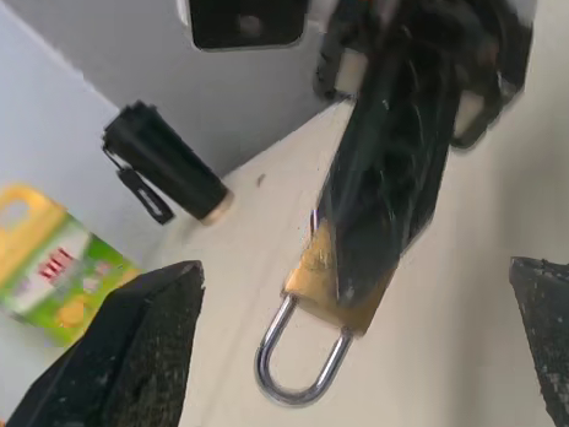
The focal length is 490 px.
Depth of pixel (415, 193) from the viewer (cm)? 11.8 centimeters
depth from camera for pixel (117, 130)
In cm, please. 60.8 centimeters
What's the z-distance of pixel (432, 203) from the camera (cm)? 12.1 centimeters
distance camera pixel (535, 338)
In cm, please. 8.8 centimeters
